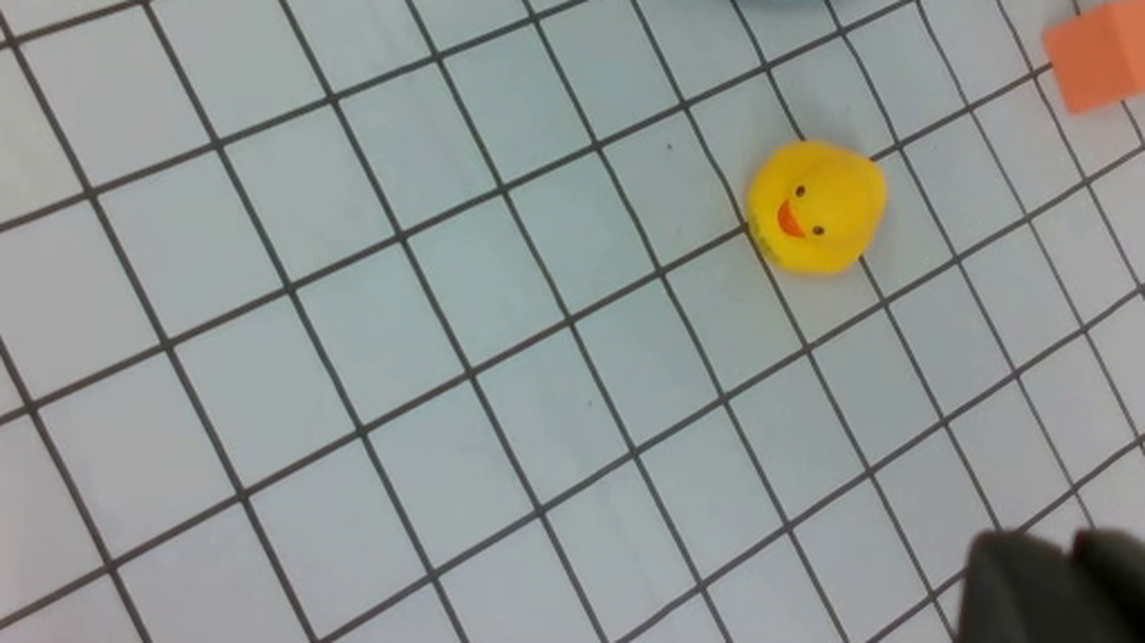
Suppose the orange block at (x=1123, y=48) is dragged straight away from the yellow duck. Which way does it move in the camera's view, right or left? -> right
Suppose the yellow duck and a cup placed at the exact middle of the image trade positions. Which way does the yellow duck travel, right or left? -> left
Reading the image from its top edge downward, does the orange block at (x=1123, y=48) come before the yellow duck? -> yes
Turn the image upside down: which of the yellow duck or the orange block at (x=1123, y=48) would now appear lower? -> the orange block
